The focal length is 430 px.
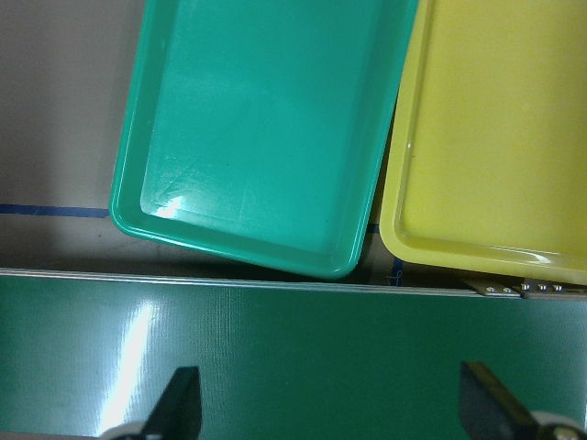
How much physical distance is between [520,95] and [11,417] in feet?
1.875

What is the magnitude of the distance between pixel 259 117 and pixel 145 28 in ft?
0.445

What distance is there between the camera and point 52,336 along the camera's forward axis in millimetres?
383

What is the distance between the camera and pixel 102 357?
0.383 meters

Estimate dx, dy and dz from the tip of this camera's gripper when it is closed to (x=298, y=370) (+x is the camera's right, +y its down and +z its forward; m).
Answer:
(-0.009, 0.077, 0.220)

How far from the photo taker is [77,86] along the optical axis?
0.438 meters

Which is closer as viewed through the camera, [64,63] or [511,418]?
[511,418]

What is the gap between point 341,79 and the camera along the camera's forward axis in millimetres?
424

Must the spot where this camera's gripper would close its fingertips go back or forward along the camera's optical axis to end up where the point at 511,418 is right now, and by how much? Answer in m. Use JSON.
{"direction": "back", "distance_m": 0.050}

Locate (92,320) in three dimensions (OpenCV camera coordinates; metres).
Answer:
(-0.182, 0.090, 0.381)

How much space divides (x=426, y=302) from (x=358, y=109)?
0.196 meters

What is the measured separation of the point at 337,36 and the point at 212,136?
6.28 inches

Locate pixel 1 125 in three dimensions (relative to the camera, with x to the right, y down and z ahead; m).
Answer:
(-0.308, -0.099, 0.444)

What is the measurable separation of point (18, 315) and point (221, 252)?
7.40 inches

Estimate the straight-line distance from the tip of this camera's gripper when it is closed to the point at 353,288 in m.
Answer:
0.223

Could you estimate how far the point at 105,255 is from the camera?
0.450 m

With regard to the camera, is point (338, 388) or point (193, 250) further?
point (193, 250)

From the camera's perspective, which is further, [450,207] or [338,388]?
[450,207]

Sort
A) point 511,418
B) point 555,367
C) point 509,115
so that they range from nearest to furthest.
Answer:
point 511,418, point 555,367, point 509,115

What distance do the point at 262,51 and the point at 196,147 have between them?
0.116 m

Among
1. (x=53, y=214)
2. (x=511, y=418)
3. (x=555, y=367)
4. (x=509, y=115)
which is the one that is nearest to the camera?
(x=511, y=418)

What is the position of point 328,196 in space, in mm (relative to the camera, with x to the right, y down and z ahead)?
(34, -24, 433)

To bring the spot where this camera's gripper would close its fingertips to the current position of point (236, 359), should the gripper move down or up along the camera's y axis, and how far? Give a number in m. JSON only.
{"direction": "down", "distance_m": 0.067}

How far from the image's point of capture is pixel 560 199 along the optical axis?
0.426m

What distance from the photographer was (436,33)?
41.7cm

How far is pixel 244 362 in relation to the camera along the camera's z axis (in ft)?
1.250

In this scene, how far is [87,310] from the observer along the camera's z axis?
38.0 cm
